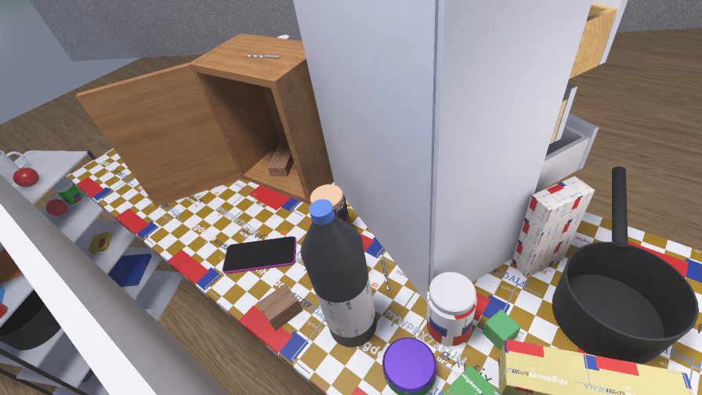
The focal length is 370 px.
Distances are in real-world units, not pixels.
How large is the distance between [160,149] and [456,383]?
2.631 feet

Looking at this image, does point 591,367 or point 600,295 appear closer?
point 591,367

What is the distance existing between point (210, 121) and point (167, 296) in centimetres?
136.3

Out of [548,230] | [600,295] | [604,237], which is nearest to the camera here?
[548,230]

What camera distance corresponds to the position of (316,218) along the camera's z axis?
0.451 meters

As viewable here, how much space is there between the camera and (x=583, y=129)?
2.119 feet

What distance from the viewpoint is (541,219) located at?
588 mm

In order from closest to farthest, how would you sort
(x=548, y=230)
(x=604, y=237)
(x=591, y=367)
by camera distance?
1. (x=591, y=367)
2. (x=548, y=230)
3. (x=604, y=237)

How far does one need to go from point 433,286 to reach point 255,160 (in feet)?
2.131

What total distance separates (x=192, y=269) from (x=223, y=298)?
0.121 meters

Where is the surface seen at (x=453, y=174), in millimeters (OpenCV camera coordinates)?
(130, -29, 466)

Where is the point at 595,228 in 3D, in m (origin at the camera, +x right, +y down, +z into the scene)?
(0.498, 0.063, 0.750)

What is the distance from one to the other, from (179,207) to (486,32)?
86.7 centimetres

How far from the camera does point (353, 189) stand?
802mm

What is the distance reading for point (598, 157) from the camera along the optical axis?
2.187 metres

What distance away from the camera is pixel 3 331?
1320 millimetres

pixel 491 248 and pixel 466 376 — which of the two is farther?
pixel 491 248

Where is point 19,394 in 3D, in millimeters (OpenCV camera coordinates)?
(-1468, 874, 1630)

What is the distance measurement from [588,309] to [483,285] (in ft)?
0.564

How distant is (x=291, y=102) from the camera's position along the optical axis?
2.390 ft

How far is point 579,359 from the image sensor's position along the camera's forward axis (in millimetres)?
517

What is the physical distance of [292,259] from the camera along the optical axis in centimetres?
78.7

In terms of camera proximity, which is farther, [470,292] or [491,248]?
[491,248]
